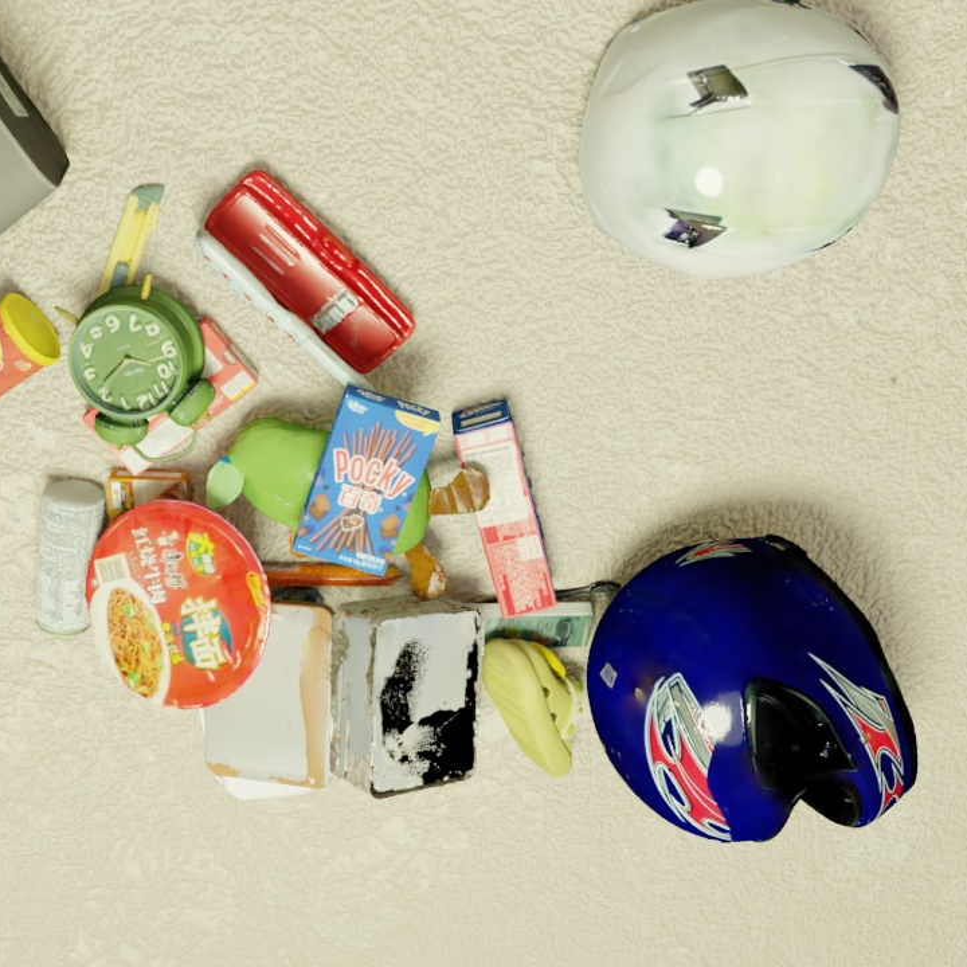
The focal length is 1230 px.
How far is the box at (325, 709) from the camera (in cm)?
117.3
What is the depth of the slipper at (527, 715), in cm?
124.8
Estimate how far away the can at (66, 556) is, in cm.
118.2
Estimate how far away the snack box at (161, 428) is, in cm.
112.5
